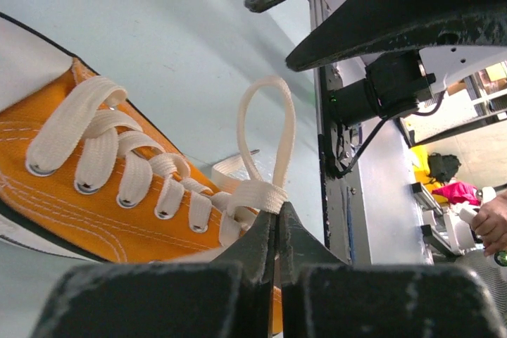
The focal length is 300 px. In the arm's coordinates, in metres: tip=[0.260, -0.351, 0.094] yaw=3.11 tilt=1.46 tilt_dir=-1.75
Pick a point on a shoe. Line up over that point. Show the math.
Shoe: pixel (97, 195)
Going straight down, the gripper lands at: (169, 238)
Offset right in the picture ≈ -0.066 m
Offset up in the picture ≈ -0.006 m (measured in the arm's xy plane; from this camera angle, the point appears above the landing spot)
Picture right, in the arm's axes = (cos(yaw), sin(yaw)) = (cos(3.11), sin(3.11)) = (-1.000, 0.032)
Picture up, in the arm's axes = (-sin(yaw), cos(yaw)) = (-0.032, -1.000)
Move = offset right * picture right + offset up * picture up = -0.066 * (-1.000, 0.032) + (-0.006) * (-0.032, -1.000) = (0.066, 0.004) m
Target = tip + move = (0.260, -0.351) + (0.066, 0.004) = (0.326, -0.347) m
Length of the move = sqrt(0.066^2 + 0.004^2) = 0.066 m
Already lined up (within 0.02 m)? 0.066 >= 0.02, so no
